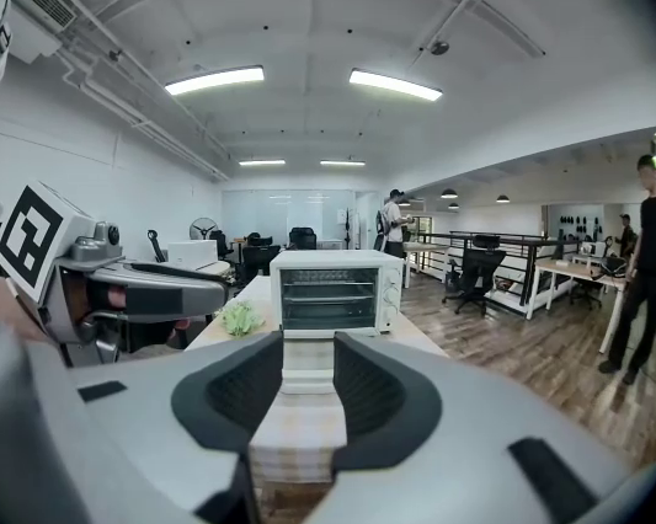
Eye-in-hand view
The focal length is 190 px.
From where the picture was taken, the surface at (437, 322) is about 84.5 in away.
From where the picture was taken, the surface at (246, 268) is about 98.2 in away.
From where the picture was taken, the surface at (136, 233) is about 86.3 in away.
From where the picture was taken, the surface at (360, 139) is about 181.3 in away.
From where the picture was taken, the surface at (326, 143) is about 191.8 in away.
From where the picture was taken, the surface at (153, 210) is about 101.3 in away.
